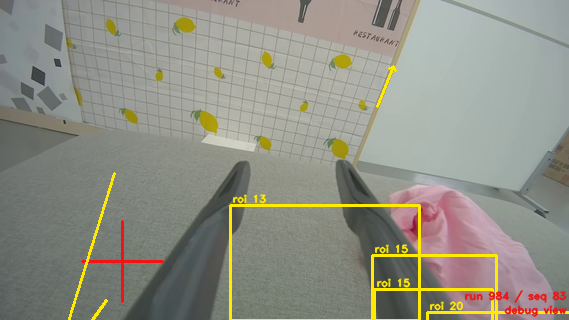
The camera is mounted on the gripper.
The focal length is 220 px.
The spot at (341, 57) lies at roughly 31.8 in from the camera.
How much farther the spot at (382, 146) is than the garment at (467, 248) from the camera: 36.2 in.
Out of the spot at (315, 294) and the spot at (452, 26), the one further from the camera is the spot at (452, 26).
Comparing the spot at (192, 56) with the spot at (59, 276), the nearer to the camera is the spot at (59, 276).
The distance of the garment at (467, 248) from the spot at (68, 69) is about 51.8 in.
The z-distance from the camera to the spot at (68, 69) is 33.3 in.
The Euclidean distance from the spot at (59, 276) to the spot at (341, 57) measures 34.8 in.
